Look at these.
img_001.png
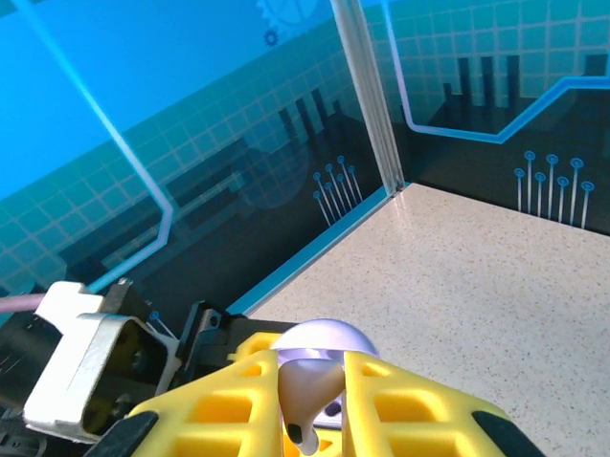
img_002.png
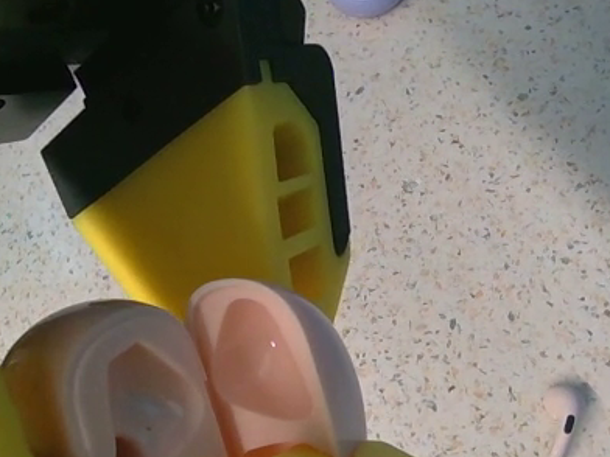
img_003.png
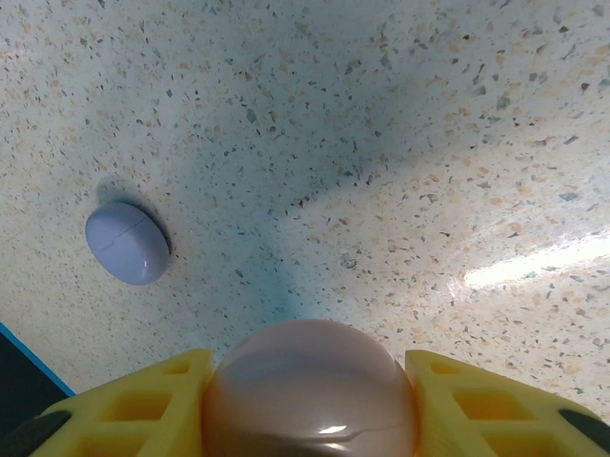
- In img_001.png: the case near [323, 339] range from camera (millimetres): 104
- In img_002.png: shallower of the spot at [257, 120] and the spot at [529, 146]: spot at [257, 120]
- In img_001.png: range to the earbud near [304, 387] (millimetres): 82
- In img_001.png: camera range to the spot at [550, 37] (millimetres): 514
